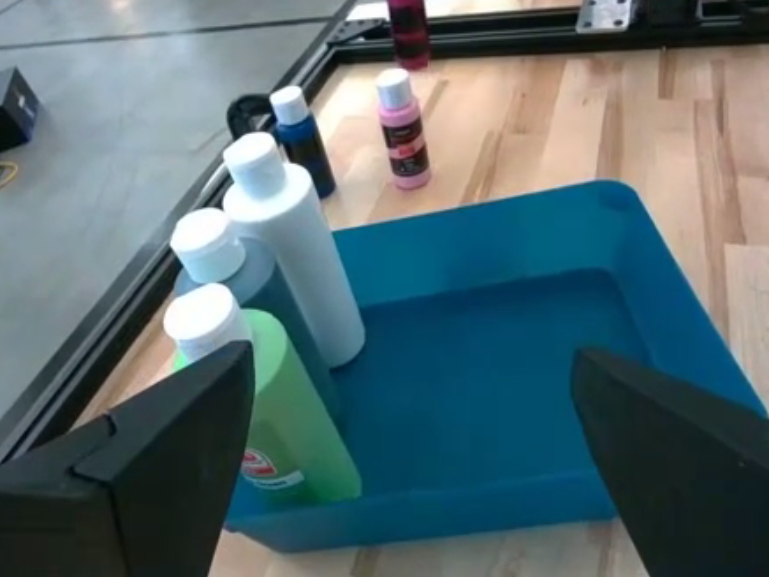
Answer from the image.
> how wide would u say the white cap near 206,245 is
Answer in centimetres. Just the number.
2.4
> Which is the more faraway one, the small blue bottle near 296,129 or the green bottle near 300,470?
small blue bottle
> In this picture, how far from the camera is the magenta bottle near 402,122? Answer in centimetres. Just the number.
45.9
> Which is closest to the camera between the tall white bottle near 273,208 and the white cap near 206,245?
white cap
> I want to know how far the small blue bottle near 296,129 is from the green bottle near 300,470. Answer in centimetres. Just the number.
30.4
